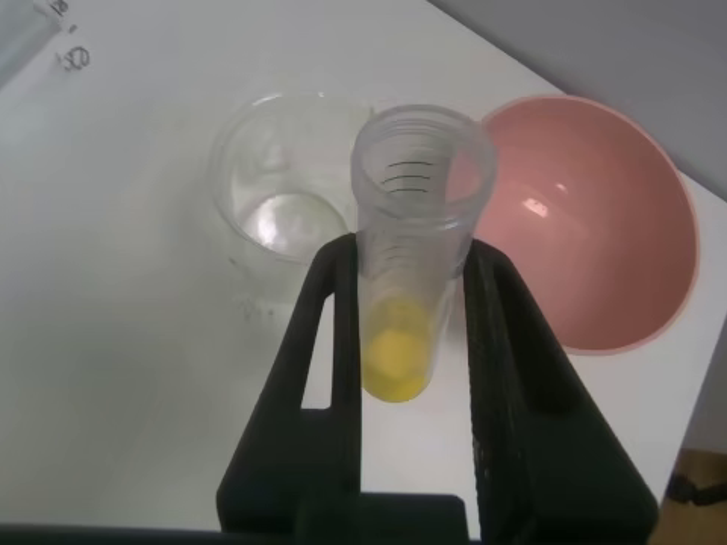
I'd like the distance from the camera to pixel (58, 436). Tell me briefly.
Pixel (58, 436) lies at roughly 0.26 metres from the camera.
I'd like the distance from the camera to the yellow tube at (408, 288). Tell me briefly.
The yellow tube at (408, 288) lies at roughly 0.12 metres from the camera.
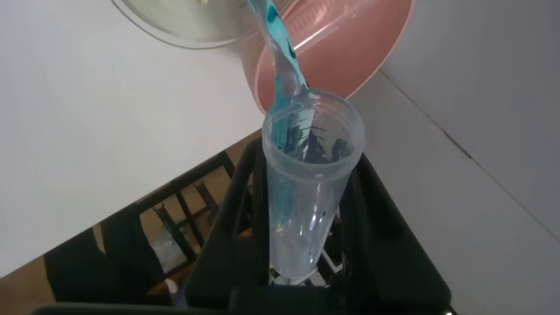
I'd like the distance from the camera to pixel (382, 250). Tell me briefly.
Pixel (382, 250) lies at roughly 0.07 metres from the camera.
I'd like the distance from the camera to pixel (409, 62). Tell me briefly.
Pixel (409, 62) lies at roughly 0.36 metres from the camera.
